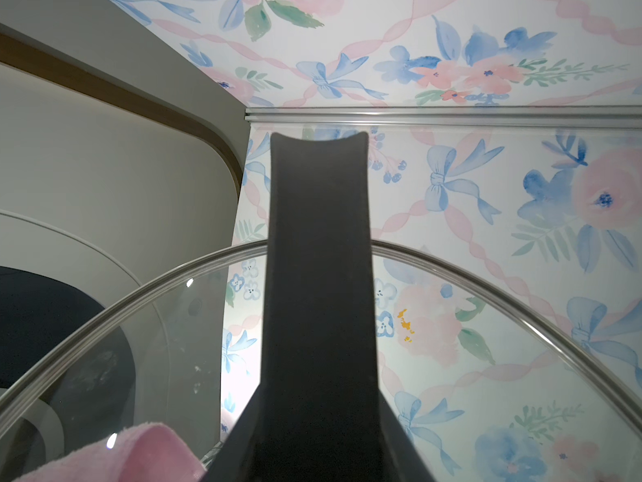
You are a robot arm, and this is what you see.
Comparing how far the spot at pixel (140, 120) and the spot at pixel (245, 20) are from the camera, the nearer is the spot at pixel (245, 20).
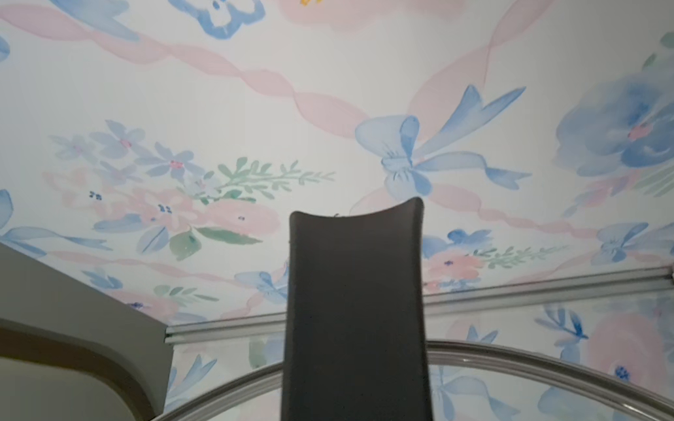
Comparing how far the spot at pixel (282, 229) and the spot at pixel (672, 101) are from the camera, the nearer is the spot at pixel (672, 101).
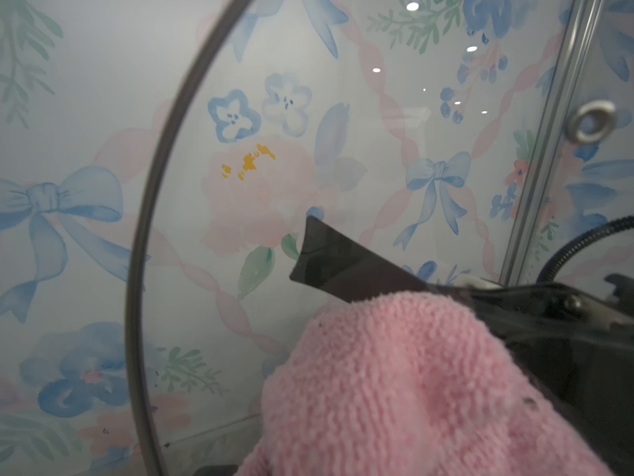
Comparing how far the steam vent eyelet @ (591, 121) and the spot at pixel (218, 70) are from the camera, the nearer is the spot at pixel (218, 70).
